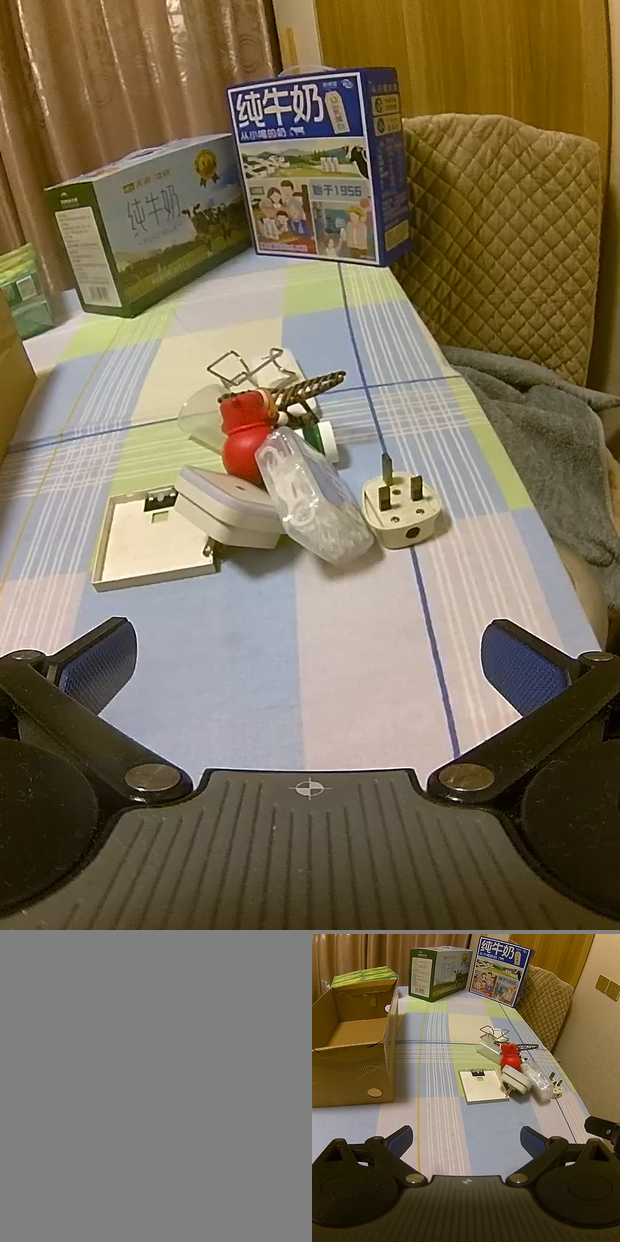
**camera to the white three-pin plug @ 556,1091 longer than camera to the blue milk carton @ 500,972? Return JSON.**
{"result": false}

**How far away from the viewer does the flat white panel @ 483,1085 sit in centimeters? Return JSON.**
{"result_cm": 36.0}

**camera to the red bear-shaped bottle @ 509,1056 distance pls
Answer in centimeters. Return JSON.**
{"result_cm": 37.7}

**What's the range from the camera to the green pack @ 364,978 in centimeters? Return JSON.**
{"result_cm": 48.4}

